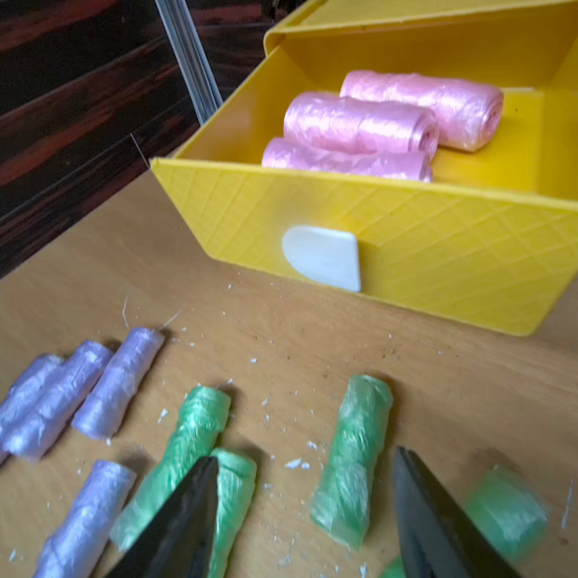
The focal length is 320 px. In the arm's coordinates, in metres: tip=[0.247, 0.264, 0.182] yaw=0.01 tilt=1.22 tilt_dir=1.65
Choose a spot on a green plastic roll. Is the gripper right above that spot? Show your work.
Green plastic roll: at (341, 494)
Going straight down, the gripper lands at: (344, 546)
Offset right in the image ≈ 0.002 m
Offset up in the image ≈ 0.024 m
Image right, in the arm's axes = (cos(yaw), sin(yaw)) = (cos(0.01), sin(0.01)) = (1.000, 0.010)
Image up, in the arm's axes = (-sin(yaw), cos(yaw)) = (-0.010, 1.000)
Move = offset right × image right + offset up × image up = 0.002 × (1.000, 0.010) + 0.024 × (-0.010, 1.000) = (0.002, 0.024) m
Target = tip + move = (0.247, 0.264) + (0.002, 0.024) = (0.249, 0.288) m
Distance to move = √(0.002² + 0.024²) = 0.024 m
Lined up (within 0.02 m)? 0.024 ≥ 0.02, so no
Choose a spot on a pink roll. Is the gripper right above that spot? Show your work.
Pink roll: at (332, 123)
Going straight down, the gripper lands at: (344, 546)
Offset right in the image ≈ 0.023 m, ignoring height (the point only appears left of the landing spot because of the viewpoint)
Offset up in the image ≈ 0.183 m
Image right, in the arm's axes = (cos(yaw), sin(yaw)) = (cos(0.01), sin(0.01)) = (1.000, 0.010)
Image up, in the arm's axes = (-sin(yaw), cos(yaw)) = (-0.010, 1.000)
Move = offset right × image right + offset up × image up = 0.023 × (1.000, 0.010) + 0.183 × (-0.010, 1.000) = (0.021, 0.183) m
Target = tip + move = (0.247, 0.264) + (0.021, 0.183) = (0.268, 0.447) m
Distance to move = √(0.021² + 0.183²) = 0.184 m
Lined up (within 0.02 m)? 0.184 ≥ 0.02, so no
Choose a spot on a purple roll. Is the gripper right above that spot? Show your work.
Purple roll: at (97, 420)
Going straight down, the gripper lands at: (344, 546)
Offset right in the image ≈ -0.212 m
Offset up in the image ≈ 0.085 m
Image right, in the arm's axes = (cos(yaw), sin(yaw)) = (cos(0.01), sin(0.01)) = (1.000, 0.010)
Image up, in the arm's axes = (-sin(yaw), cos(yaw)) = (-0.010, 1.000)
Move = offset right × image right + offset up × image up = -0.212 × (1.000, 0.010) + 0.085 × (-0.010, 1.000) = (-0.213, 0.083) m
Target = tip + move = (0.247, 0.264) + (-0.213, 0.083) = (0.034, 0.347) m
Distance to move = √((-0.213)² + 0.083²) = 0.229 m
Lined up (within 0.02 m)? 0.229 ≥ 0.02, so no
